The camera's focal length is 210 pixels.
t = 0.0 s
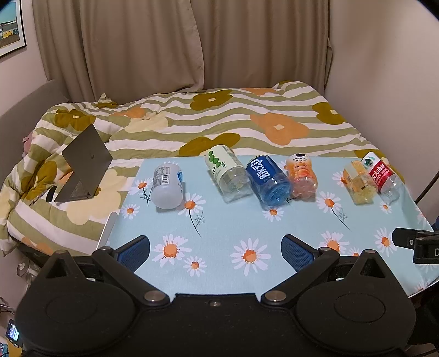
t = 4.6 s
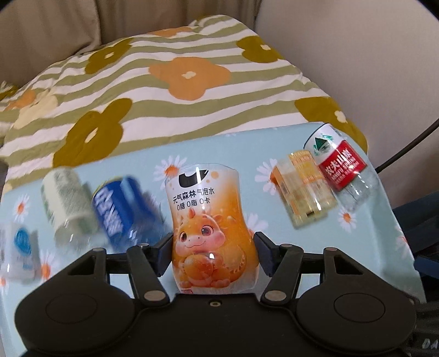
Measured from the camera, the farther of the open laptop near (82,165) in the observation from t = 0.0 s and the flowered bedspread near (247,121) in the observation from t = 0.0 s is the flowered bedspread.
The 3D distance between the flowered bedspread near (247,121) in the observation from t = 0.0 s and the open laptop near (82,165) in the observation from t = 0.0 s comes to 28.5 in.
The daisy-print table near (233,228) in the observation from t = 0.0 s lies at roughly 14.1 in from the camera.
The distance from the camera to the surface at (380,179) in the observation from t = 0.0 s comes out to 14.2 in.
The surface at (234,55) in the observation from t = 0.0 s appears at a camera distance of 48.8 in.
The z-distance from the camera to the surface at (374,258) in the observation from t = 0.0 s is 3.0 in.
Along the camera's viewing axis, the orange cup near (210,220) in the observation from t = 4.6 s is 4.8 in out.
